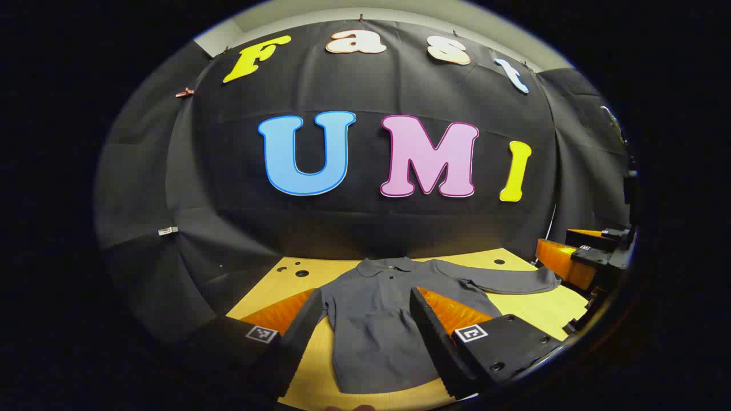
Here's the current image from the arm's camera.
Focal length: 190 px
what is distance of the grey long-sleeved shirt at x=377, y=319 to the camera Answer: Maybe 37.1 cm.
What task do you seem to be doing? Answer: Probably folding a garment
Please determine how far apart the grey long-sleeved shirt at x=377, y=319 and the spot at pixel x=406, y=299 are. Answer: It's about 13.3 cm.
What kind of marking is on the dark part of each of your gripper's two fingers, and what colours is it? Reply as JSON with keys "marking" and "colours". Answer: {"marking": "square fiducial tag", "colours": ["black", "white"]}
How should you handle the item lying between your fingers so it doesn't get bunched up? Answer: Pinch it gently by an edge, such as a sleeve or hem, and move it slowly while keeping the fabric flat.
